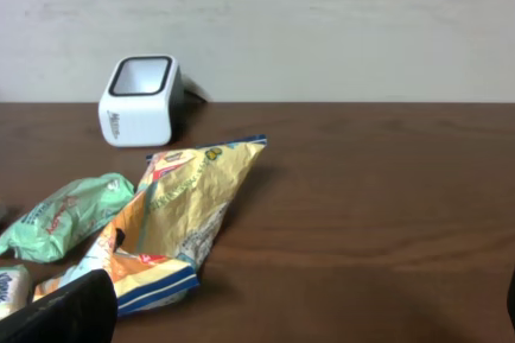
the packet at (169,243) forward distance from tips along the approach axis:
0.176 m
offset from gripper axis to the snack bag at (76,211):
left: 0.207 m / down: 0.111 m
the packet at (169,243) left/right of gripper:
left
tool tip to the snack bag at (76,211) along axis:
0.220 m
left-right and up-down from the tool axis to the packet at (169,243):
left: 0.109 m / down: 0.112 m
